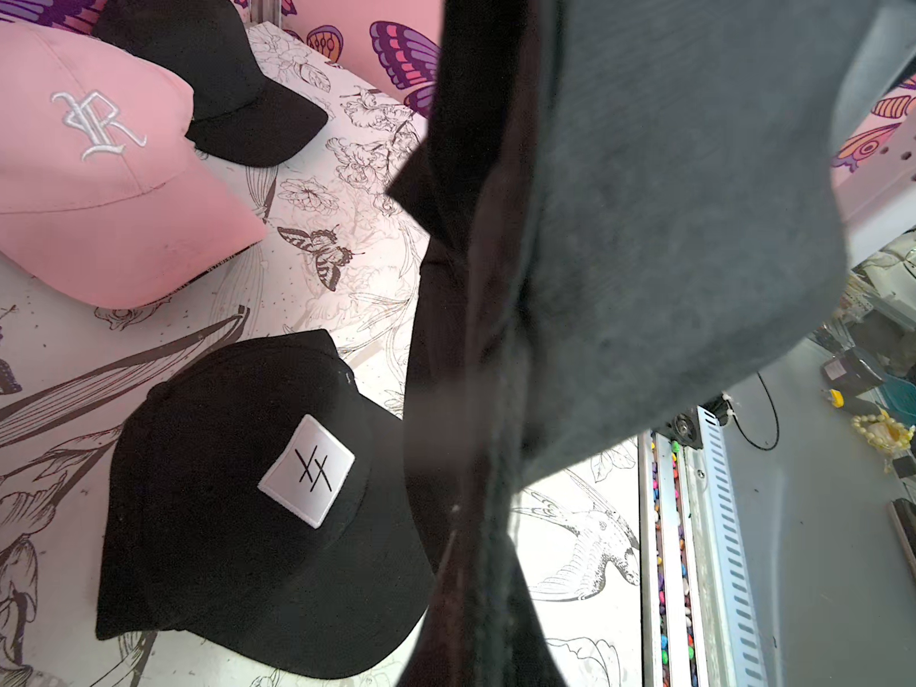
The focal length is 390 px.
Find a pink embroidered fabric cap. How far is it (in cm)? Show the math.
Position in the image: (83, 184)
Edge pixels: (108, 44), (108, 308)
Span in the image = 308 − 44 = 264 px
Actual span ≈ 19.1 cm
Depth = focal length × actual span / span in the image = 390 × 19.1 / 264 = 28.2 cm
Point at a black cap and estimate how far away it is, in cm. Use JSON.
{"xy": [216, 566], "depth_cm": 20.6}
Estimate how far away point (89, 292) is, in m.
0.280
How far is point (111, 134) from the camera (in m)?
0.278
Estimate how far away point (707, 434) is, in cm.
49.9
